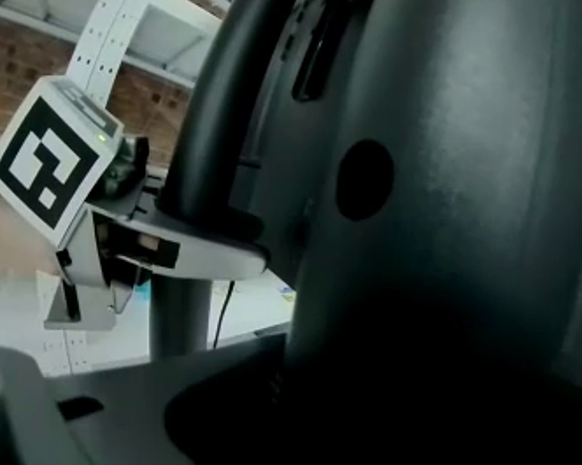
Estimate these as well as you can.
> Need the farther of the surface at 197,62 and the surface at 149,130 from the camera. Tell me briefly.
The surface at 149,130, it's more distant.
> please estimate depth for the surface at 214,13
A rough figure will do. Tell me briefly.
106 cm from the camera.
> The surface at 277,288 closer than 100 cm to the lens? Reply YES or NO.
NO
